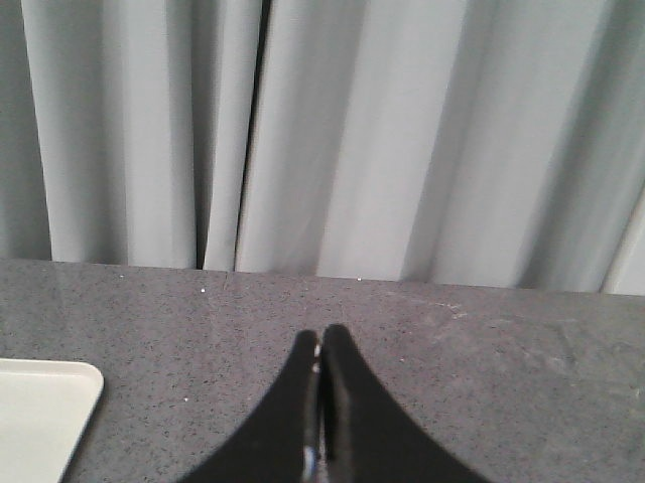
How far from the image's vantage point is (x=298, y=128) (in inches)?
24.28

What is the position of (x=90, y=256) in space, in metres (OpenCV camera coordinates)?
(-0.314, 0.036, 0.685)

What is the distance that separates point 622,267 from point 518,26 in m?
0.374

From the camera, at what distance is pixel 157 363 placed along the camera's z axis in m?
0.513

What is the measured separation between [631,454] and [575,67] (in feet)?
1.376

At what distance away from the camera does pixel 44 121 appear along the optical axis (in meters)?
0.582

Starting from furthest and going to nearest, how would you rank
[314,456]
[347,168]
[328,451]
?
[347,168] > [328,451] > [314,456]

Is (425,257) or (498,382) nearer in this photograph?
(498,382)

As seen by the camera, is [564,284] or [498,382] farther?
[564,284]

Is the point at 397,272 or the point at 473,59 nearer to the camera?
the point at 473,59

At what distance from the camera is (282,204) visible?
65.8 cm

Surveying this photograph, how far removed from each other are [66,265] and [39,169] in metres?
0.129

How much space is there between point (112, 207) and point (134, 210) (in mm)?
41

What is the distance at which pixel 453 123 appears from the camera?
62.2 centimetres

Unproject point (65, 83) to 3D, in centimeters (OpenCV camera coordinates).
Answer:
(-29.3, -17.0, 57.8)

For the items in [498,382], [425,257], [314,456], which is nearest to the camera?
[314,456]

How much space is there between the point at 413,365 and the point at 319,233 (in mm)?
241

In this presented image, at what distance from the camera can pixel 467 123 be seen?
64.2 cm

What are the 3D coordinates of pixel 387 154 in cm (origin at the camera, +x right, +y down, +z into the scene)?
(8.8, -9.7, 63.9)

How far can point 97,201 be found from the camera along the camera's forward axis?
66.3 centimetres

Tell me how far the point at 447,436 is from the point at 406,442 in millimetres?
443

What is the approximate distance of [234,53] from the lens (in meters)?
0.561

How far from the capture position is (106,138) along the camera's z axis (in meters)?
0.634
